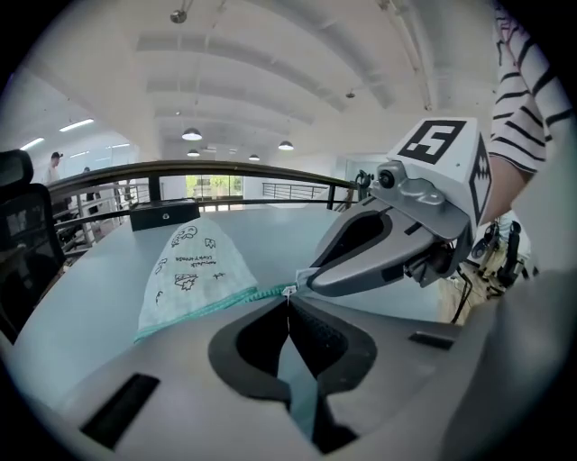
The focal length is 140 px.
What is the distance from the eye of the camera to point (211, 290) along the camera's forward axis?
0.130 metres

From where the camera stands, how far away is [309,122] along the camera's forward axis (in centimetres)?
467.7

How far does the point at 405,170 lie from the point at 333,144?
5888 mm

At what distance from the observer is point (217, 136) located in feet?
14.735

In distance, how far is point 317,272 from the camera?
11.0cm

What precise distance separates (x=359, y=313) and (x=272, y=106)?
18.540 feet

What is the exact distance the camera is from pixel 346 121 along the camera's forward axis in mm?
3922

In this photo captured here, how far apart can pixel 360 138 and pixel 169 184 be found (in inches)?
299.29

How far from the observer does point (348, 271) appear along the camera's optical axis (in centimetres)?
9.3

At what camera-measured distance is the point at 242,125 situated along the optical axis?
4.333 m

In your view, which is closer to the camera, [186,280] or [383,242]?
[383,242]

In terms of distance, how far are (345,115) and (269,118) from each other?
280.7 cm

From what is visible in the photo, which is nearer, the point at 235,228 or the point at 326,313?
the point at 326,313

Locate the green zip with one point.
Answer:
(236, 299)

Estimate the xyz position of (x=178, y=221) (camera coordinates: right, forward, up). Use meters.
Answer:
(-0.383, 0.402, 0.031)

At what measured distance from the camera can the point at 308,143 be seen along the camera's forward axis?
5.127m

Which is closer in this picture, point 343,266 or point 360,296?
point 343,266

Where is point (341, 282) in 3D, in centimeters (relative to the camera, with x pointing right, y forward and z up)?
(4.0, 9.4, -3.8)
